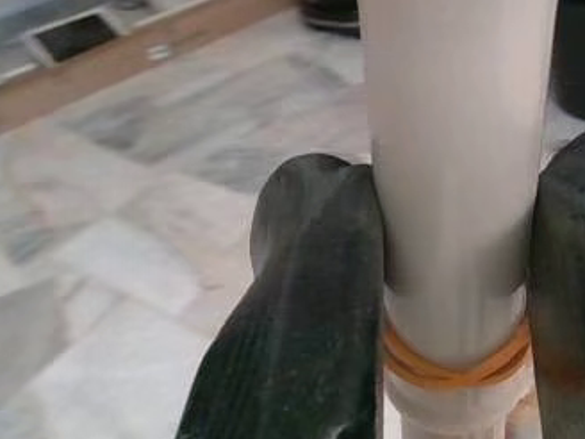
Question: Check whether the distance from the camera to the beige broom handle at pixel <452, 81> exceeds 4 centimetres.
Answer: Yes.

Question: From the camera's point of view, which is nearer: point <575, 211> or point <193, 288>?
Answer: Pretty sure it's point <575, 211>.

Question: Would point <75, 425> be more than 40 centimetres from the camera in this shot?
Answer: Yes.

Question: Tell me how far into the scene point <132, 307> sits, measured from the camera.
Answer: It's 126.4 centimetres away.

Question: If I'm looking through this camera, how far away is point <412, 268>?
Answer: 9.2 centimetres.

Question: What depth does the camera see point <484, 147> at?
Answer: It's roughly 7.8 centimetres from the lens.

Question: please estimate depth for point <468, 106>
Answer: The camera is 7.5 centimetres from point <468, 106>.

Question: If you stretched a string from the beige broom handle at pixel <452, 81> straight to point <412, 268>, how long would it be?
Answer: Just about 2.8 centimetres.

